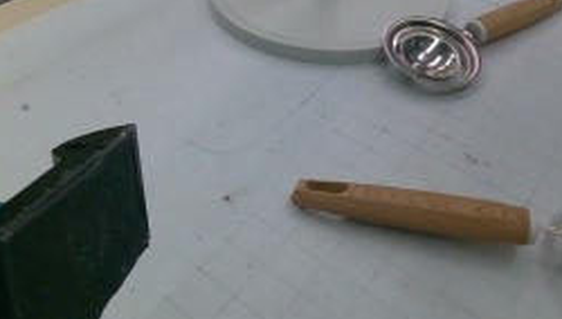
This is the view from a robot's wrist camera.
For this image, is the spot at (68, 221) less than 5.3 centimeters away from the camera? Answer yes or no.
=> no
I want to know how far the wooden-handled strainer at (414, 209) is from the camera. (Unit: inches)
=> 9.5 inches
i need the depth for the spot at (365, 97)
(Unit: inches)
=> 12.9 inches
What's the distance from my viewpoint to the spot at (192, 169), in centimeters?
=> 28.9 centimeters
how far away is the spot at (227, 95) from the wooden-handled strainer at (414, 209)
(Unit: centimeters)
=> 15.2 centimeters
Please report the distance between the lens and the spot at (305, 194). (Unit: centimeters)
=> 25.9 centimeters
